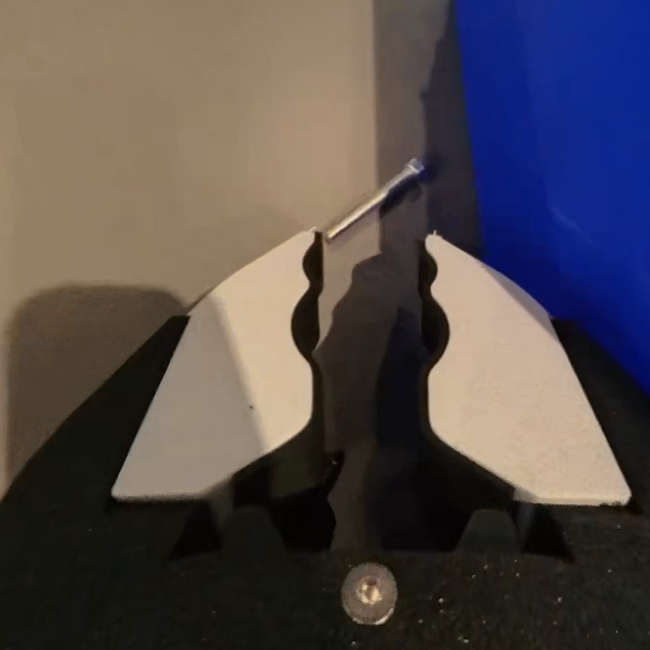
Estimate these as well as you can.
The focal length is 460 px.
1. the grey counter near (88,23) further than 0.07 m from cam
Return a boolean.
true
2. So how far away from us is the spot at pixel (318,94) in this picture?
0.175 m
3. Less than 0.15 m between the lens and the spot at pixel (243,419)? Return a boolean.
true
